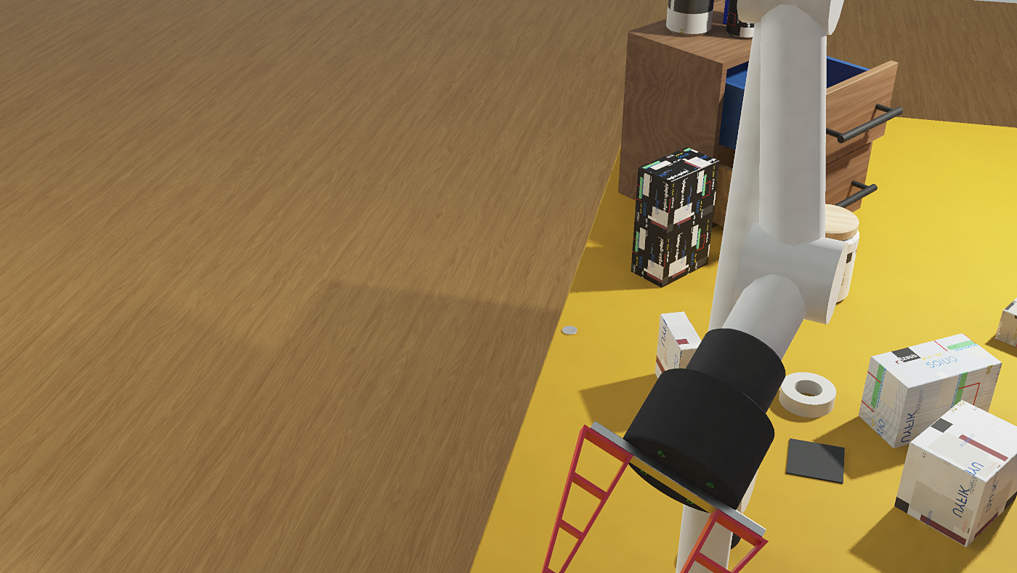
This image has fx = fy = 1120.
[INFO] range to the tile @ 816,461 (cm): 123
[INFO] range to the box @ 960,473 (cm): 109
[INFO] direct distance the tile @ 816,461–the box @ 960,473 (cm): 17
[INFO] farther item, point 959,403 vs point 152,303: point 152,303
